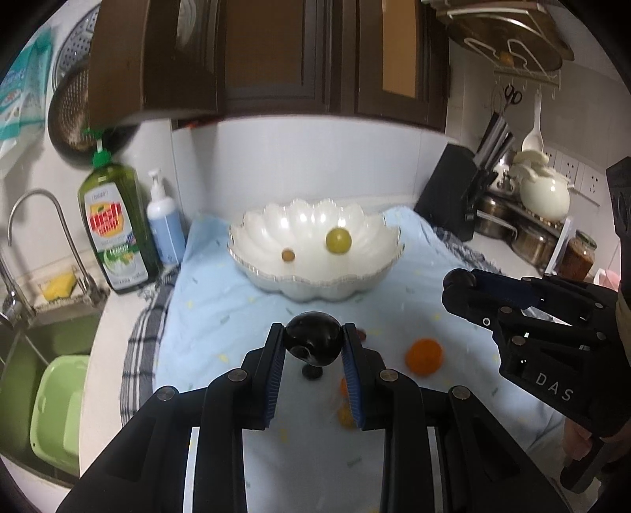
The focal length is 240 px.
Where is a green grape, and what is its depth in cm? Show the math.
Position in the image: (338, 240)
Edge pixels: (338, 227), (338, 254)
Span in the image = 254 − 227 = 27 px
True span ≈ 4.9 cm
Depth = focal length × true span / span in the image = 240 × 4.9 / 27 = 43.6 cm
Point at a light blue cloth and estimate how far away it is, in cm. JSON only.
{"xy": [205, 299], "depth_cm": 34.4}
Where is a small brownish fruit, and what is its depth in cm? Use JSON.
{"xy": [288, 255], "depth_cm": 41.5}
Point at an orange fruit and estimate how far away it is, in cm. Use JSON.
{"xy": [423, 355], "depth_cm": 23.7}
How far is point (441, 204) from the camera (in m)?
0.527
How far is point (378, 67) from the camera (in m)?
0.447
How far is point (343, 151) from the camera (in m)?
0.495
